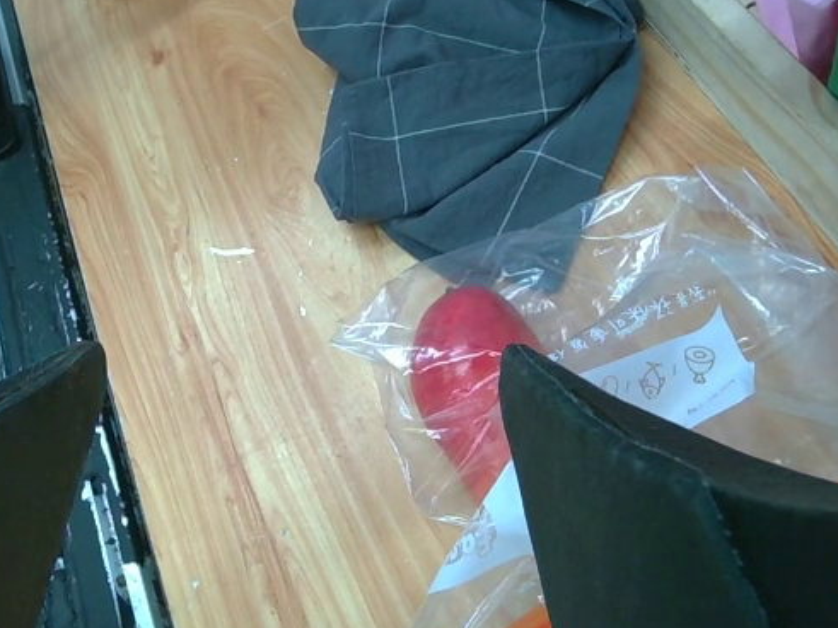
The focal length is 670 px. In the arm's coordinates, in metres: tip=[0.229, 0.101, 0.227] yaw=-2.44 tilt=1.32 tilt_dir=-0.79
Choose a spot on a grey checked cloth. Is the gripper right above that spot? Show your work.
Grey checked cloth: at (475, 19)
Spot straight below the gripper: (447, 486)
Gap right in the image ≈ 0.043 m
Gap up in the image ≈ 0.269 m
Image right, in the arm's axes = (cos(yaw), sin(yaw)) = (cos(-2.44), sin(-2.44)) = (-0.764, -0.645)
Image up, in the arm's axes = (-sin(yaw), cos(yaw)) = (0.645, -0.764)
Move = gap right * image right + gap up * image up = 0.043 * (-0.764, -0.645) + 0.269 * (0.645, -0.764) = (0.141, -0.233) m
Target = tip + move = (0.229, 0.101) + (0.141, -0.233) = (0.370, -0.132) m
Length of the move = sqrt(0.141^2 + (-0.233)^2) = 0.272 m
Lined up (within 0.02 m)? 0.272 >= 0.02, so no
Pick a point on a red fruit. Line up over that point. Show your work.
Red fruit: at (466, 330)
Spot straight below the gripper: (447, 486)
Gap right in the image ≈ 0.021 m
Gap up in the image ≈ 0.063 m
Image right, in the arm's axes = (cos(yaw), sin(yaw)) = (cos(-2.44), sin(-2.44)) = (-0.764, -0.645)
Image up, in the arm's axes = (-sin(yaw), cos(yaw)) = (0.645, -0.764)
Move = gap right * image right + gap up * image up = 0.021 * (-0.764, -0.645) + 0.063 * (0.645, -0.764) = (0.025, -0.062) m
Target = tip + move = (0.229, 0.101) + (0.025, -0.062) = (0.254, 0.039) m
Length of the move = sqrt(0.025^2 + (-0.062)^2) = 0.067 m
Lined up to begin with (within 0.02 m)? 0.067 >= 0.02, so no
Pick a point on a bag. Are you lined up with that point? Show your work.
Bag: at (676, 289)
Spot straight below the gripper: (447, 486)
Gap right in the image ≈ 0.097 m
Gap up in the image ≈ 0.042 m
Image right, in the arm's axes = (cos(yaw), sin(yaw)) = (cos(-2.44), sin(-2.44)) = (-0.764, -0.645)
Image up, in the arm's axes = (-sin(yaw), cos(yaw)) = (0.645, -0.764)
Move = gap right * image right + gap up * image up = 0.097 * (-0.764, -0.645) + 0.042 * (0.645, -0.764) = (-0.047, -0.095) m
Target = tip + move = (0.229, 0.101) + (-0.047, -0.095) = (0.182, 0.006) m
Length of the move = sqrt((-0.047)^2 + (-0.095)^2) = 0.106 m
Lined up (within 0.02 m)? 0.106 >= 0.02, so no
